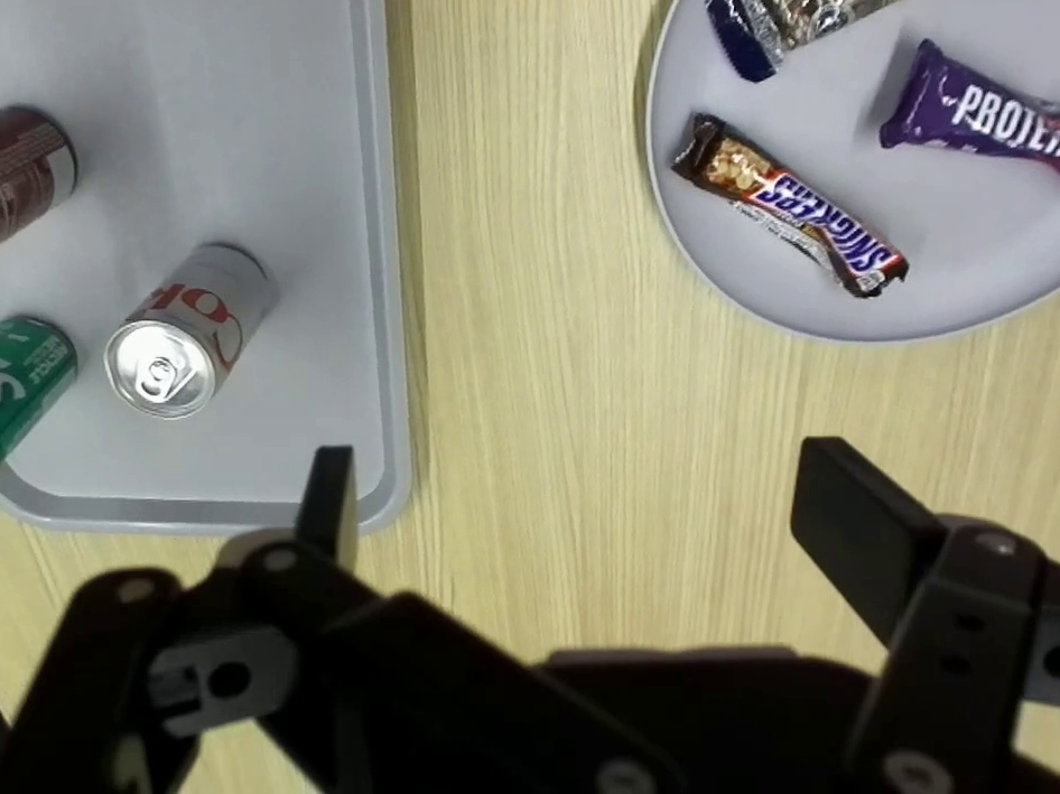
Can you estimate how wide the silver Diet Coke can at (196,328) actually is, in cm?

5.3 cm

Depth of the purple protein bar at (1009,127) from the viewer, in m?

0.374 m

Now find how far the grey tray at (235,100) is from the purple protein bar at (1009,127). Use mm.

373 mm

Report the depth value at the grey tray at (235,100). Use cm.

43.2 cm

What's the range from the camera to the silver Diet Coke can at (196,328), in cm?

39.1 cm

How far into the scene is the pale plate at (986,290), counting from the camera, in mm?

439 mm

